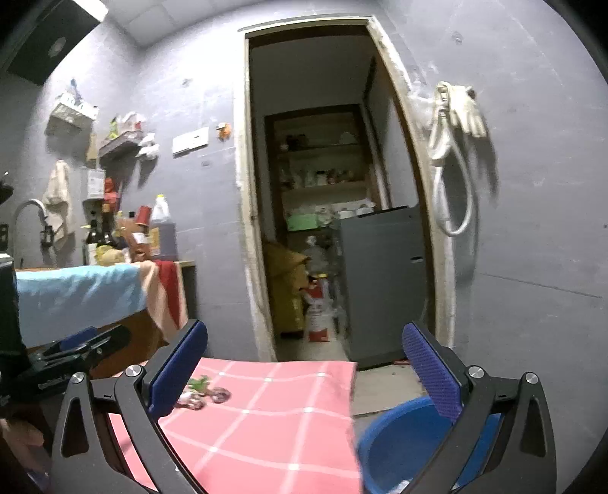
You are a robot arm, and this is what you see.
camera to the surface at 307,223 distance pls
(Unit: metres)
about 1.917 metres
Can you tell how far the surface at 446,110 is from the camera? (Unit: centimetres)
about 55.7 centimetres
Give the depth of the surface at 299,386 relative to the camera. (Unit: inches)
about 13.8 inches
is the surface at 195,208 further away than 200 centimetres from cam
no
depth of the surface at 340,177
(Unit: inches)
about 79.8 inches
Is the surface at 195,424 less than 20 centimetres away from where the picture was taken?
no
